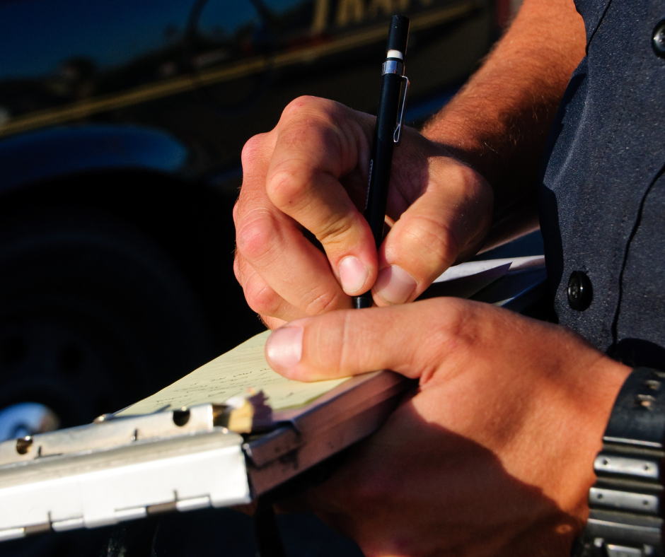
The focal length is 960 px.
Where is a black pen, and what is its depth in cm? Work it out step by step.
Position in the image: (385, 134)
Edges: (363, 306), (402, 15)
Size in pixels = √((402 - 363)² + (306 - 15)²) = 294 px
Actual size ≈ 12.4 cm
Depth = focal length × actual size / size in pixels = 960 × 12.4 / 294 = 40.5 cm
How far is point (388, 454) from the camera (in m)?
0.320
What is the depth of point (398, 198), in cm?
41.7
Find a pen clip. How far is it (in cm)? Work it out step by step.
Position in the image: (401, 109)
Edges: (395, 142), (406, 76)
Size in pixels = √((406 - 395)² + (142 - 76)²) = 67 px
Actual size ≈ 2.9 cm
Depth = focal length × actual size / size in pixels = 960 × 2.9 / 67 = 41.6 cm
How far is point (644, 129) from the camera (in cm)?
36.1
